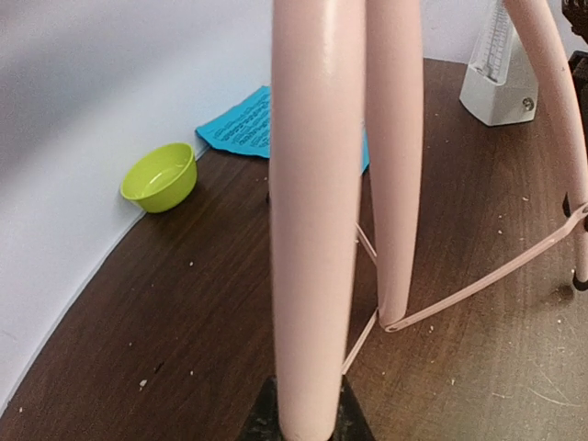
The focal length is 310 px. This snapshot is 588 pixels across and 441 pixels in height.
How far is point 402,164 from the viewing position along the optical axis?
92 mm

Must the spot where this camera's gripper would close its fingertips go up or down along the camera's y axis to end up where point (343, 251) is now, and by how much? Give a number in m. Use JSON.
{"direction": "up", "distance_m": 0.050}

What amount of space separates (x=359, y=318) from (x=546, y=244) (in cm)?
20.3

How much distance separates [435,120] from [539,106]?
0.225 metres

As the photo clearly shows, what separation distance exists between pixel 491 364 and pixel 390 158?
0.209 m

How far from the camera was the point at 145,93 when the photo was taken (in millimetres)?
377

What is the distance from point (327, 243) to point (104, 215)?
1.423 ft

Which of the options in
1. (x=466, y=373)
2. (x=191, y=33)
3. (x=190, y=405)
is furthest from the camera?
(x=191, y=33)

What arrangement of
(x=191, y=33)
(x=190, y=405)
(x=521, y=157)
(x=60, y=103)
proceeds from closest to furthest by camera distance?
(x=190, y=405) < (x=60, y=103) < (x=521, y=157) < (x=191, y=33)

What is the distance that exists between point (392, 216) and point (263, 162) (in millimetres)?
328

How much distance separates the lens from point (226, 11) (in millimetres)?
441

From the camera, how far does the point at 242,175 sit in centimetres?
40.6

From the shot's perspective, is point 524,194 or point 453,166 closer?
point 524,194

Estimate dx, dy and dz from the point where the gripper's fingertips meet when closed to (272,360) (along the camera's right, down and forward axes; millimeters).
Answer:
(-26, 56, 149)

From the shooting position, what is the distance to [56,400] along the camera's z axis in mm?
236

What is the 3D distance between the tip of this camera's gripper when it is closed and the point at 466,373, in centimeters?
17.7

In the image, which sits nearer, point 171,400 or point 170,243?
point 171,400

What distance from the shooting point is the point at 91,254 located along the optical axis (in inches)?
14.29

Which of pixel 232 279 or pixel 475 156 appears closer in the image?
pixel 232 279

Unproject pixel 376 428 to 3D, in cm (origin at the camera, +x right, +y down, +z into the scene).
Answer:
(5.4, 14.6, 19.1)

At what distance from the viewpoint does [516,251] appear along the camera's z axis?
255 millimetres

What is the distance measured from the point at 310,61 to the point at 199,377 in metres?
0.272

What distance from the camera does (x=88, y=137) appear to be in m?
0.323

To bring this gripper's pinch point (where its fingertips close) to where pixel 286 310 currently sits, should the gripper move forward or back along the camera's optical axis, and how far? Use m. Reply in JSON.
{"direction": "back", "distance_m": 0.047}

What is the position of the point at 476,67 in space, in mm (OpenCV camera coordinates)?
(265, -248, 376)

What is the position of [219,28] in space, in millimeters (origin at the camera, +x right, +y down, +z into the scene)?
(-144, -347, 443)

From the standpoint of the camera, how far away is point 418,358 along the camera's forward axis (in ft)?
0.717
